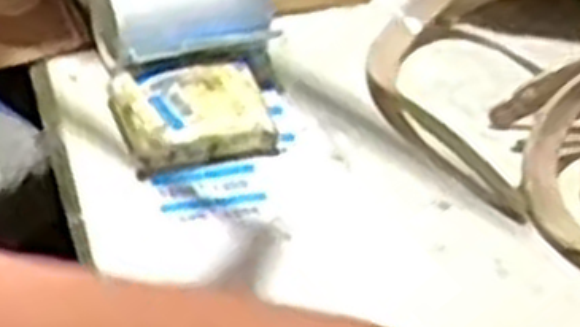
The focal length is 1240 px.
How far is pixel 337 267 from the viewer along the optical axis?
0.769m

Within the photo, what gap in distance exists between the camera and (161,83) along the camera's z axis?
33.43 inches

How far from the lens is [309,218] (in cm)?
79.9

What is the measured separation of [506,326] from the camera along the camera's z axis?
0.757 metres

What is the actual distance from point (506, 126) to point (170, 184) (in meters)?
0.248

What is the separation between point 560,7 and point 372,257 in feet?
0.879

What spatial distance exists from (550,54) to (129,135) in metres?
0.341

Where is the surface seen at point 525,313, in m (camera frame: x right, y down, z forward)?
(0.141, 0.090, 0.765)

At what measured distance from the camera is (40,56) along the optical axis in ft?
2.953

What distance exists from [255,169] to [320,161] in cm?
4.8

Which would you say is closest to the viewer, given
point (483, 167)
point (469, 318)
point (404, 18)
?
point (469, 318)

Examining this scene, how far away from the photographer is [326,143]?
868mm

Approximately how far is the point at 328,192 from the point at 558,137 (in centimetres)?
17.6

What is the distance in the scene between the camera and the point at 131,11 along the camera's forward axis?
84.4 cm

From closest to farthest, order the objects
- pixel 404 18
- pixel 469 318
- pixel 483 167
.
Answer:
1. pixel 469 318
2. pixel 483 167
3. pixel 404 18

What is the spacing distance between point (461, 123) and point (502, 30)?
0.506 ft

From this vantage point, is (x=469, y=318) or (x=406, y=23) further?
(x=406, y=23)

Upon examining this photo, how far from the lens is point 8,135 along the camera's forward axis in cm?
84.2

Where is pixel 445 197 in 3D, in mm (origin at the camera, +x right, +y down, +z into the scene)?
(102, 22, 831)

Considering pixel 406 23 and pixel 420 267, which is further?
pixel 406 23

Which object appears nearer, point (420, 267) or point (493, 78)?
point (420, 267)

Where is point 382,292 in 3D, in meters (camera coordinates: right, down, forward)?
(0.055, 0.078, 0.763)

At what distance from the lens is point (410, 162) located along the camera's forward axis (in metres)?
0.857
